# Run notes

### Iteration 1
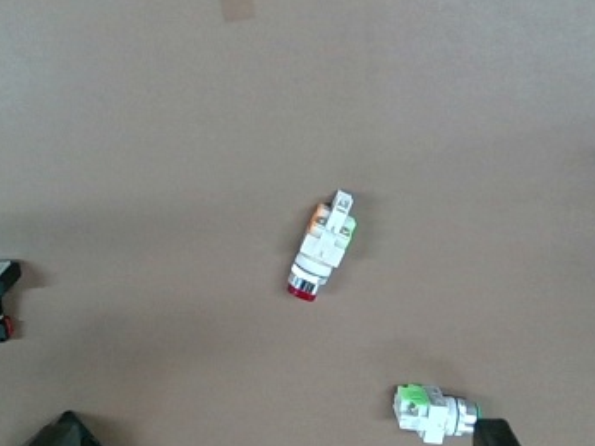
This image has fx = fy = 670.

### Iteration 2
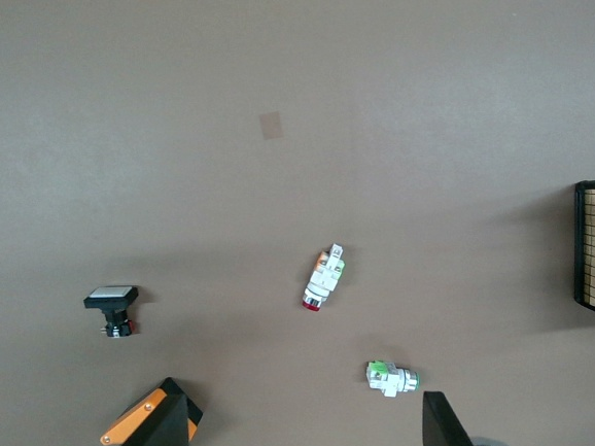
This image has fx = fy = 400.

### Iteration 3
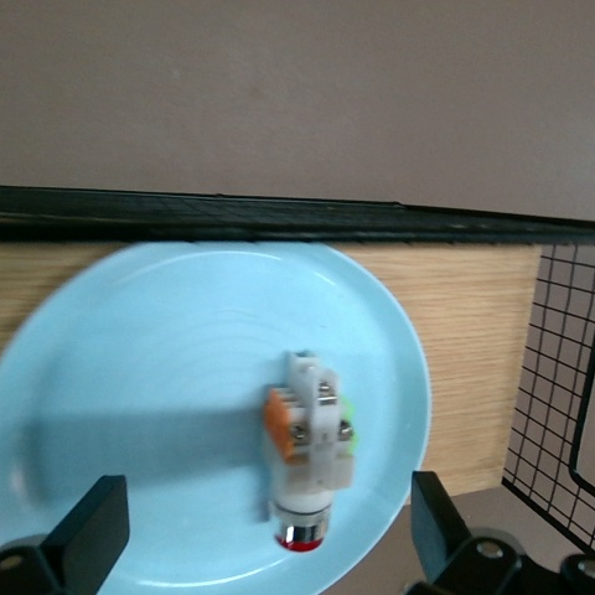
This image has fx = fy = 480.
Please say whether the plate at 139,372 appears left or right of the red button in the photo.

Left

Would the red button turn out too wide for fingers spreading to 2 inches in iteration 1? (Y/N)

N

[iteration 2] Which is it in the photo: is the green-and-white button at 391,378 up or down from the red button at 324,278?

Down

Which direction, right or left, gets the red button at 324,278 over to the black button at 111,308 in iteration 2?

Left

